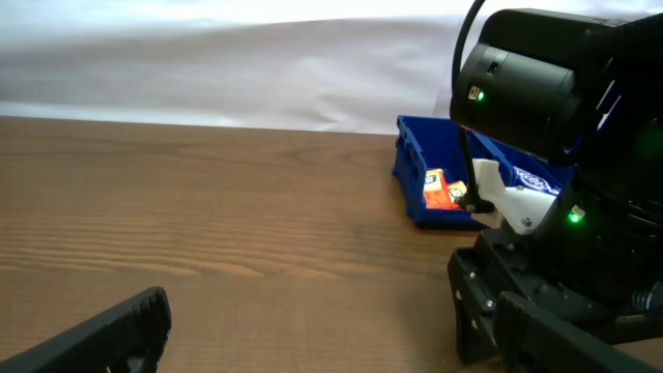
**Question:** Would the gripper have to move left or right to meet the tray at column 415, row 197?
A. right B. left
**Answer:** A. right

